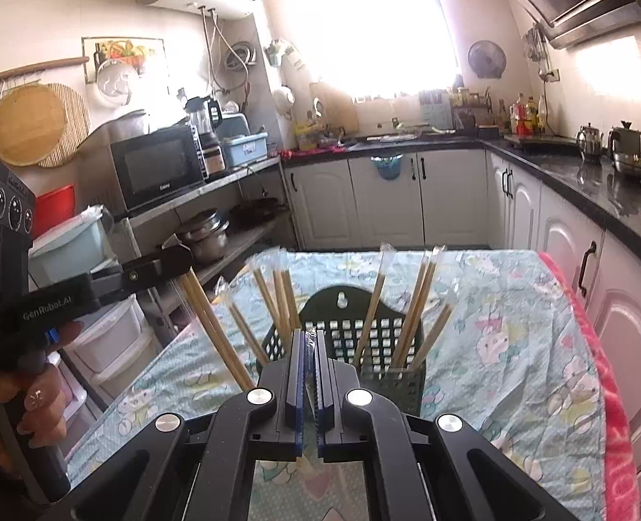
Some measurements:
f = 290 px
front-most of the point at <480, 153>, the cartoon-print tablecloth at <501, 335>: cartoon-print tablecloth at <501, 335>
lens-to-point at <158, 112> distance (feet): 4.2
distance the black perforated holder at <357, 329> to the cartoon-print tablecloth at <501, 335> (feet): 0.8
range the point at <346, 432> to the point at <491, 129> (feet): 6.4
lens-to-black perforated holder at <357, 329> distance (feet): 1.1
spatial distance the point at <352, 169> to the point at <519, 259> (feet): 4.2
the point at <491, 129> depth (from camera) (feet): 4.8
